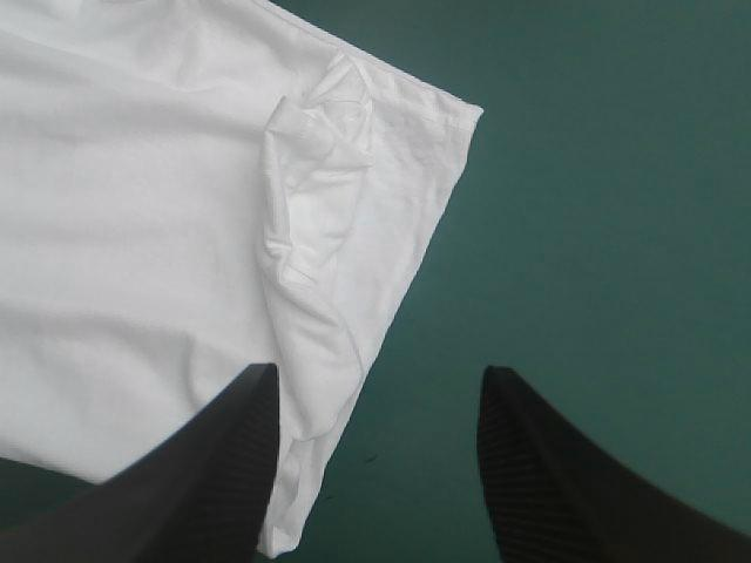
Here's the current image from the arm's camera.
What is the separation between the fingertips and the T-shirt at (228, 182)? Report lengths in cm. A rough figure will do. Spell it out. twenty-four centimetres
